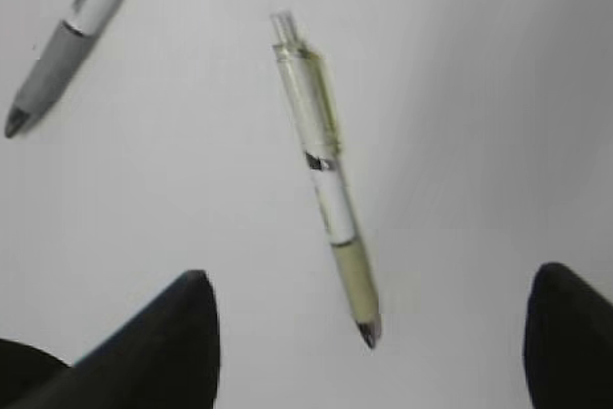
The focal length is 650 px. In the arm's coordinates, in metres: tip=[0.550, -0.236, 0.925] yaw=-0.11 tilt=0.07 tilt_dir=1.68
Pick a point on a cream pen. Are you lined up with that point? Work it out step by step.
Cream pen: pixel (326, 175)
Spot straight below the gripper: (374, 119)
Gap right in the image ≈ -0.019 m
Gap up in the image ≈ -0.020 m
Image right, in the arm's axes = (cos(yaw), sin(yaw)) = (cos(-0.11), sin(-0.11)) = (0.994, -0.110)
Image up, in the arm's axes = (-sin(yaw), cos(yaw)) = (0.110, 0.994)
Move = gap right × image right + gap up × image up = -0.019 × (0.994, -0.110) + (-0.020) × (0.110, 0.994) = (-0.021, -0.018) m
Goal = tip + move = (0.550, -0.236) + (-0.021, -0.018) = (0.529, -0.254) m
Length of the move = √((-0.021)² + (-0.018)²) = 0.028 m
Lined up (within 0.02 m)? 0.028 ≥ 0.02, so no
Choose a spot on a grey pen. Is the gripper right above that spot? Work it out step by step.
Grey pen: pixel (94, 3)
Spot straight below the gripper: (374, 119)
Gap right in the image ≈ -0.099 m
Gap up in the image ≈ 0.044 m
Image right, in the arm's axes = (cos(yaw), sin(yaw)) = (cos(-0.11), sin(-0.11)) = (0.994, -0.110)
Image up, in the arm's axes = (-sin(yaw), cos(yaw)) = (0.110, 0.994)
Move = gap right × image right + gap up × image up = -0.099 × (0.994, -0.110) + 0.044 × (0.110, 0.994) = (-0.094, 0.055) m
Goal = tip + move = (0.550, -0.236) + (-0.094, 0.055) = (0.456, -0.181) m
Length of the move = √((-0.094)² + 0.055²) = 0.109 m
Lined up (within 0.02 m)? 0.109 ≥ 0.02, so no
